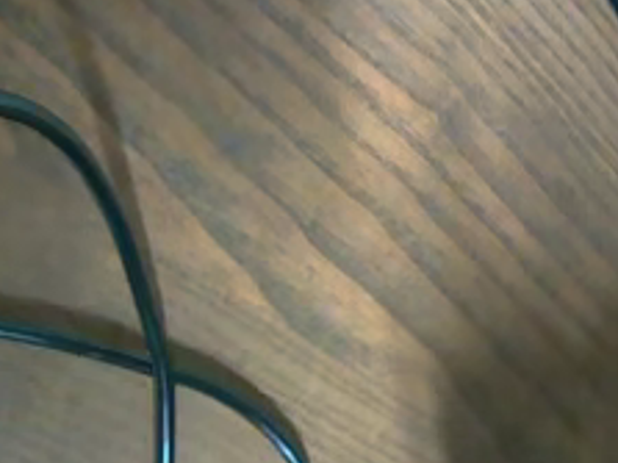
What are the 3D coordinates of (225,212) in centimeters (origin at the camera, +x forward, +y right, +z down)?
(21.3, -2.0, -0.4)

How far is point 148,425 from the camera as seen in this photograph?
0.205 m

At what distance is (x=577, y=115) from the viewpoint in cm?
27.4

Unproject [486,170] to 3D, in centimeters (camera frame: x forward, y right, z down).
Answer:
(25.6, 4.9, -1.7)

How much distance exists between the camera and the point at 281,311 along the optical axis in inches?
8.76

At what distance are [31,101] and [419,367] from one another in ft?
0.407

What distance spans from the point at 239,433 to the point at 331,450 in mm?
28

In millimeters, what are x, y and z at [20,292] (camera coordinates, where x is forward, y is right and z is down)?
(188, -61, 13)

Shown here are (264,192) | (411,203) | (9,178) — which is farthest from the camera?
(411,203)

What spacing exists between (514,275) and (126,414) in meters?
0.121

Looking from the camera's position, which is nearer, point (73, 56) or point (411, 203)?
point (73, 56)

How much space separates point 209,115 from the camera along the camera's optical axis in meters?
0.210

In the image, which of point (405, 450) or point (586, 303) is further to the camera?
point (586, 303)

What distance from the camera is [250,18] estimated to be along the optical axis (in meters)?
0.215

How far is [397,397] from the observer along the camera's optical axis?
9.56 inches

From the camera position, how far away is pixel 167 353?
0.206m

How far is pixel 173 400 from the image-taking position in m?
0.207

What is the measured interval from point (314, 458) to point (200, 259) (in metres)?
0.061

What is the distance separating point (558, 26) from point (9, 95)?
0.161m

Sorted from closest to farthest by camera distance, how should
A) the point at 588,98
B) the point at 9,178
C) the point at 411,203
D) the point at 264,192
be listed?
1. the point at 9,178
2. the point at 264,192
3. the point at 411,203
4. the point at 588,98

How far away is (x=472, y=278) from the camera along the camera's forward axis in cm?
25.5

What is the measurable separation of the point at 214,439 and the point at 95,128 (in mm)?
78

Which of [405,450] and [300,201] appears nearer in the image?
[300,201]
